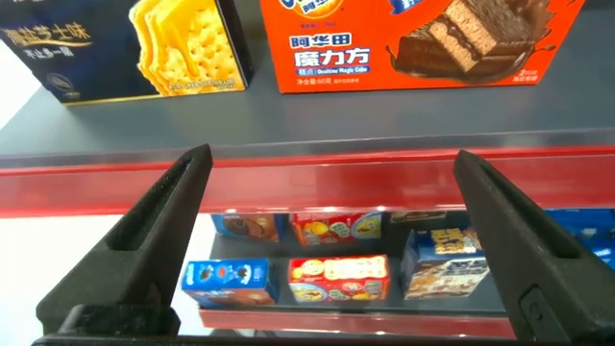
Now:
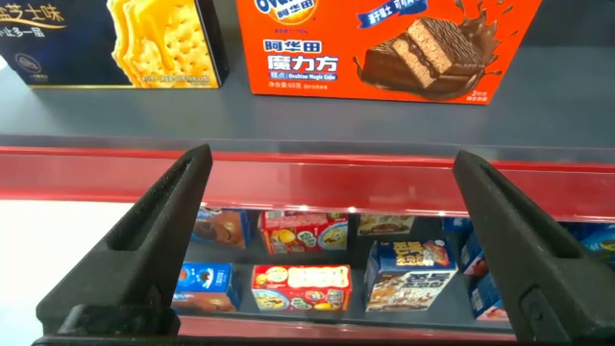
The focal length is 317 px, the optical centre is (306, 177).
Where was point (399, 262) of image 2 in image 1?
[438, 251]
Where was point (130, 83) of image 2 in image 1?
[157, 92]
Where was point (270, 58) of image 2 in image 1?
[297, 55]
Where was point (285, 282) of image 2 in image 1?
[322, 274]
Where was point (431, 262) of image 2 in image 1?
[473, 249]
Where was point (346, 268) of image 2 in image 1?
[383, 258]
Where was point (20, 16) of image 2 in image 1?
[49, 37]
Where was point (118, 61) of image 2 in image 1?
[144, 72]
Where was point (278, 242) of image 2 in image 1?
[310, 234]
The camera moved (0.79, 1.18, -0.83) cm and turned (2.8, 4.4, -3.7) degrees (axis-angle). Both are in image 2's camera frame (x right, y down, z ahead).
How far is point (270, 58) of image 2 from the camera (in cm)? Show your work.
In image 1: (297, 55)
Lens distortion: small
Without the rotation = (297, 55) rotated by (-2.8, -4.4, 3.7) degrees = (280, 71)
Shift in y = 71 - 58 = 13 px
Pixels from centre = 71 - 177 = -106 px
Depth = (focal length * move down - pixels from centre * move ahead) / shift = (317 * 1.18 - (-106) * (-0.83)) / 13 = (374.06 - 87.98) / 13 = 286.08 / 13 = 22.0 cm
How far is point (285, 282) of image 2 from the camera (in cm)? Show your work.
In image 1: (322, 274)
Lens distortion: small
Without the rotation = (322, 274) rotated by (-2.8, -4.4, 3.7) degrees = (291, 291)
Shift in y = 291 - 282 = 9 px, too small to triangulate
Depth ≈ 47.1 cm
